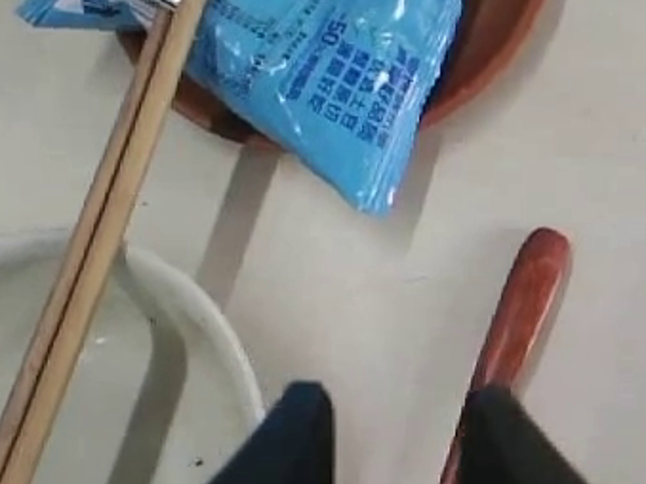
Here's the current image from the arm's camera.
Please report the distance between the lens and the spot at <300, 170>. 30.9 cm
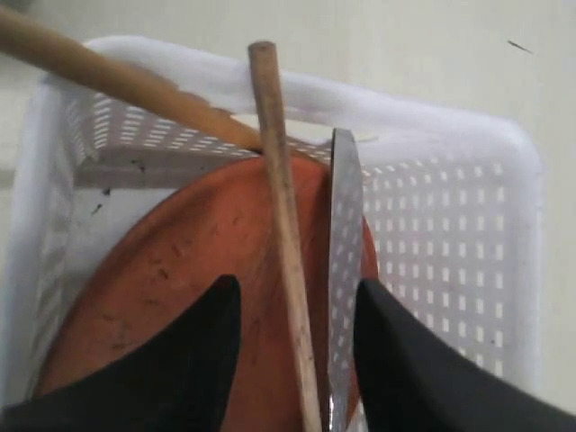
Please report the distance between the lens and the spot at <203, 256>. 13.0 cm
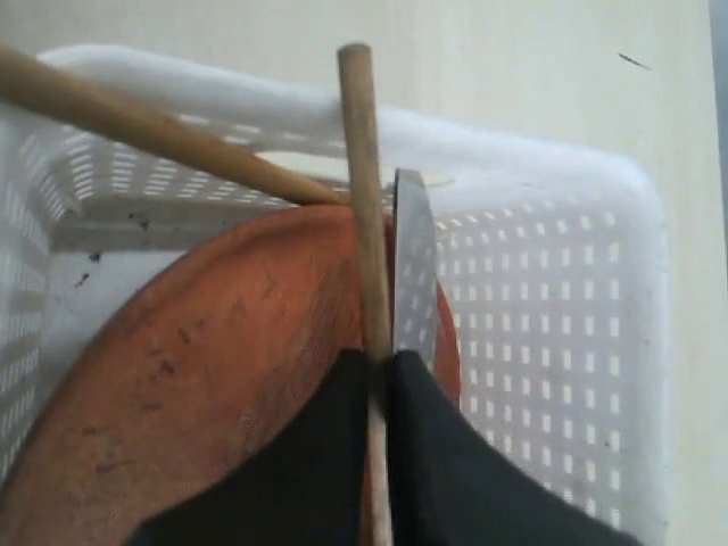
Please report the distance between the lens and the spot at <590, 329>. 15.0 cm
